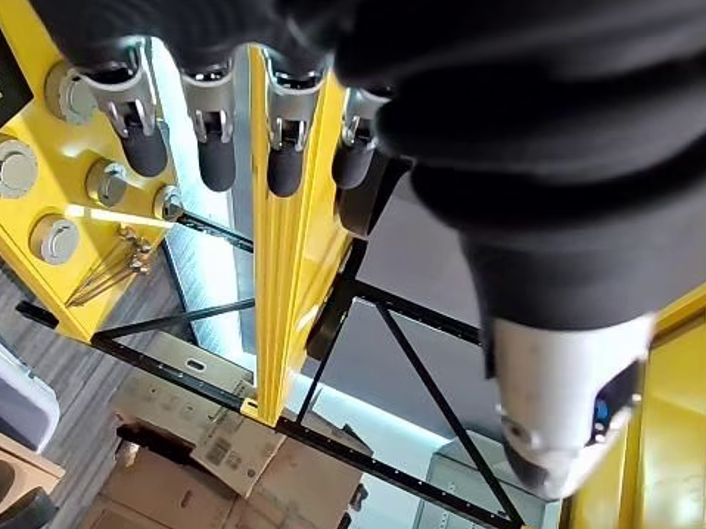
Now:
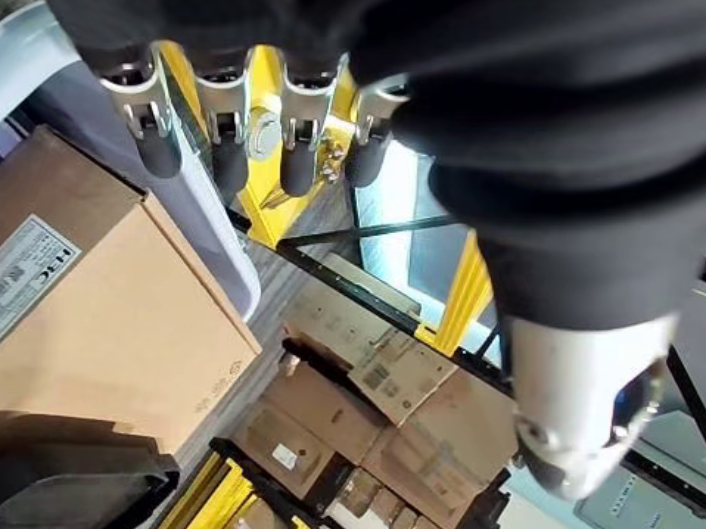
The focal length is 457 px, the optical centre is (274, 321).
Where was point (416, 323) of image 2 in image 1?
[240, 400]
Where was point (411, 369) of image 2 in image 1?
[250, 437]
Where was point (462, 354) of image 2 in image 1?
[284, 423]
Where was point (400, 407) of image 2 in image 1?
[245, 477]
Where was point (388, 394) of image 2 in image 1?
[232, 466]
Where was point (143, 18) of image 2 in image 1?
on the gripper
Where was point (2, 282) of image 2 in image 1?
out of view
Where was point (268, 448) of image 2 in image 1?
out of view
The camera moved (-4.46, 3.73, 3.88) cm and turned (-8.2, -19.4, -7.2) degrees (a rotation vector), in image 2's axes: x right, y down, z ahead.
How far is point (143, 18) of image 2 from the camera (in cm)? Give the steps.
Match in image 1: it moves with the camera, so can't triangulate
Estimated depth ≈ 7.0 cm
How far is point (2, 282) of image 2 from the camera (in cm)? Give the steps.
Match in image 1: out of view, so can't triangulate
Estimated depth ≈ 27.4 cm
